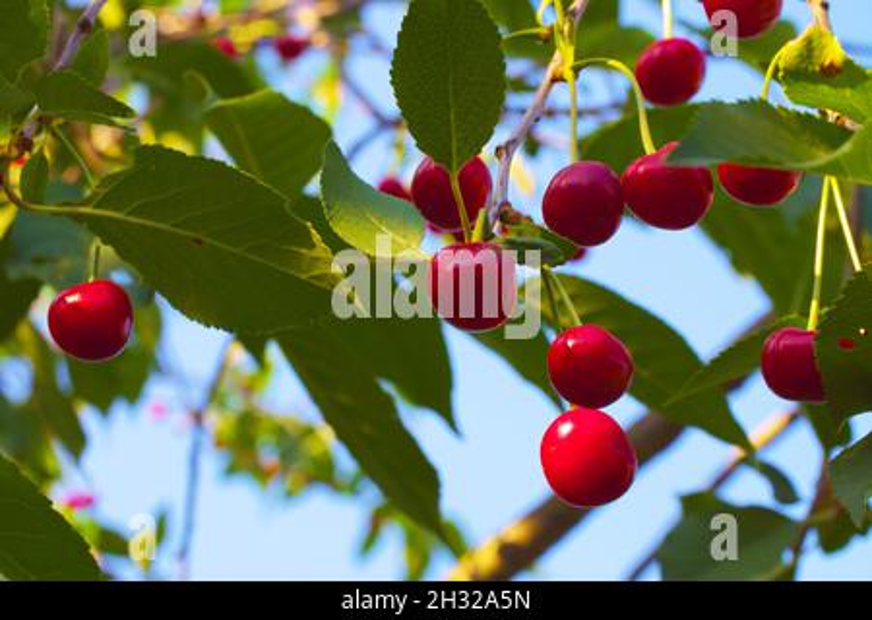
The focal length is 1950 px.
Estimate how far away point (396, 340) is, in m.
0.52
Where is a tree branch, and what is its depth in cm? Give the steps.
Pixel: (198, 458)
Edges: (179, 578), (231, 340)
Apparent span = sqrt((231 - 179)^2 + (578 - 340)^2) = 244 px
True span: about 8.5 cm
Depth = focal length * true span / apparent span = 1950 * 8.5 / 244 = 67.9 cm
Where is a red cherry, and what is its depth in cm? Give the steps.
Pixel: (588, 458)
Edges: (562, 415), (613, 500)
Apparent span = sqrt((613 - 562)^2 + (500 - 415)^2) = 99 px
True span: about 2.0 cm
Depth = focal length * true span / apparent span = 1950 * 2.0 / 99 = 39.4 cm
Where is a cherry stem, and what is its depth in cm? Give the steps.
Pixel: (820, 256)
Edges: (812, 330), (828, 177)
Apparent span = sqrt((828 - 812)^2 + (330 - 177)^2) = 154 px
True span: about 3.2 cm
Depth = focal length * true span / apparent span = 1950 * 3.2 / 154 = 40.5 cm
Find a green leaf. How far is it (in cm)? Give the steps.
Pixel: (214, 243)
Edges: (105, 185), (328, 305)
Apparent span = sqrt((328 - 105)^2 + (305 - 185)^2) = 253 px
True span: about 5.6 cm
Depth = focal length * true span / apparent span = 1950 * 5.6 / 253 = 43.2 cm
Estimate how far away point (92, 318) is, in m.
0.44
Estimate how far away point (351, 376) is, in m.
0.52
